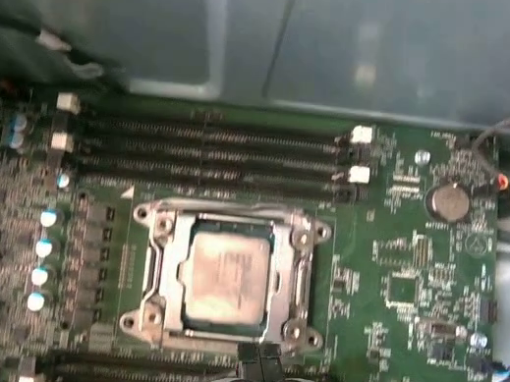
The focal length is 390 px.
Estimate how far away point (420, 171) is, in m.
0.211
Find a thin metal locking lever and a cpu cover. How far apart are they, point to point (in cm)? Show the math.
Thin metal locking lever: at (217, 208), depth ≈ 20.1 cm
Cpu cover: at (169, 267), depth ≈ 19.3 cm
Difference in the image plane ≈ 3.8 cm
Depth difference = 20.1 − 19.3 = 0.8 cm
Distance = √(difference in the image plane² + depth difference²) = √(3.8² + 0.8²) = 3.9 cm
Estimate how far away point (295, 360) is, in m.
0.197
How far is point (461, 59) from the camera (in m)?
0.148
